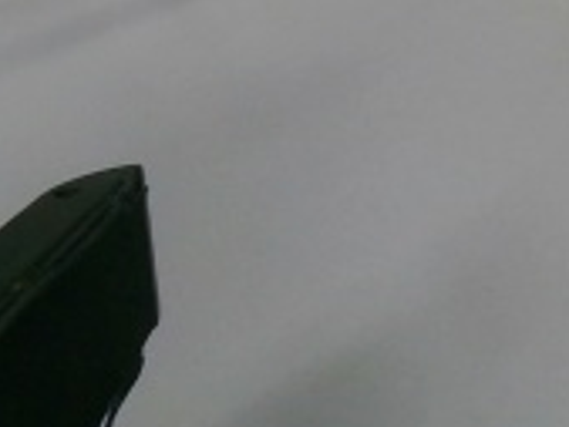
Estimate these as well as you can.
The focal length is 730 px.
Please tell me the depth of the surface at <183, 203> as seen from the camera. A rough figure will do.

0.17 metres

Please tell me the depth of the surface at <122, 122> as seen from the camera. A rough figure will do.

0.19 metres

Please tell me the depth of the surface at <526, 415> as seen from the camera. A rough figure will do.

0.14 metres

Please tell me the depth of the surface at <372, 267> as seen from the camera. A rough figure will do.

0.16 metres

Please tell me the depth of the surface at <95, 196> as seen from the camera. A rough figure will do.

0.09 metres

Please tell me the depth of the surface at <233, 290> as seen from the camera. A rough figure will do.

0.16 metres

